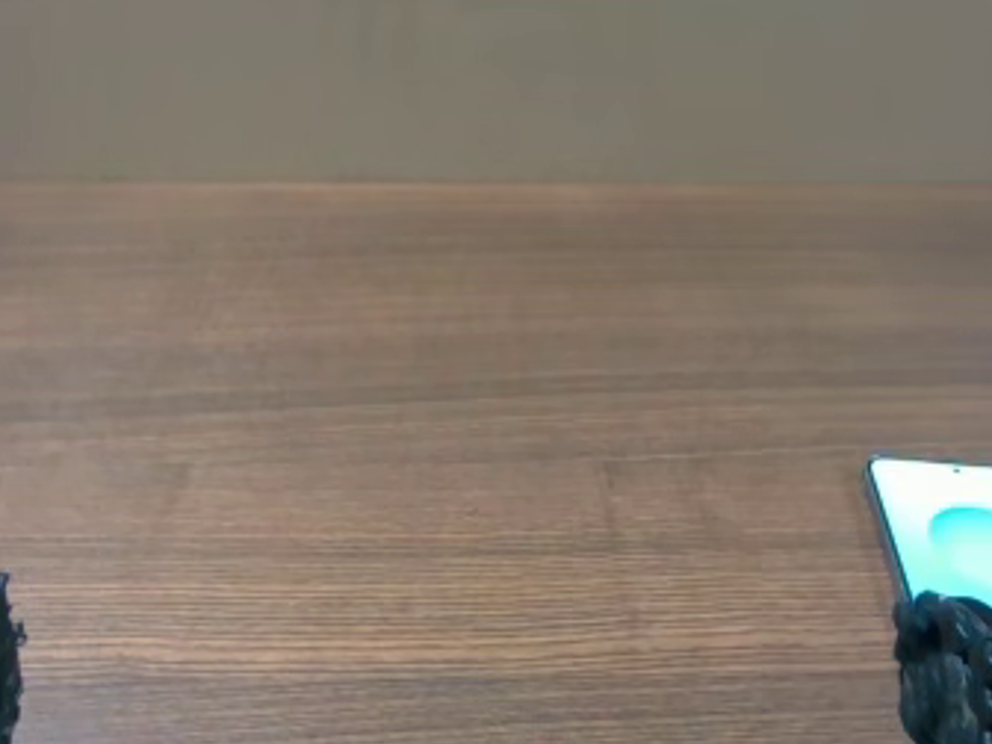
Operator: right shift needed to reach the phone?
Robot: Yes.
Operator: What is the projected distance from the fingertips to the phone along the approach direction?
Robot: 7.7 inches.
